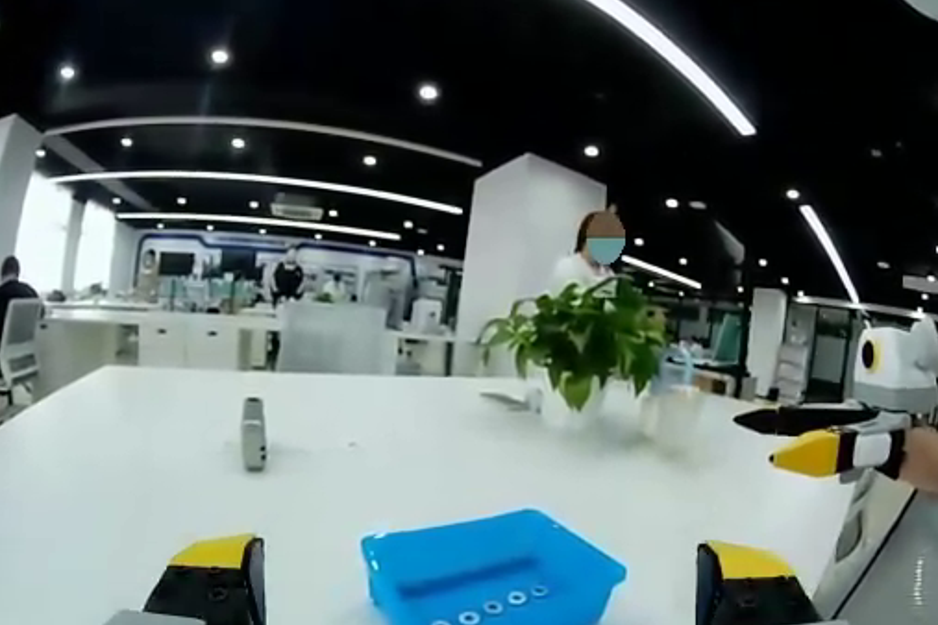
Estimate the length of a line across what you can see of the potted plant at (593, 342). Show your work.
Actual size ≈ 33.8 cm
Opposite edges: (514, 365), (663, 322)
Size in the image = √((663 − 514)² + (365 − 322)²) = 155 px
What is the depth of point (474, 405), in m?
0.94
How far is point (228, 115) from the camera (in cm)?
253.4
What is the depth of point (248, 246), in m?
4.60
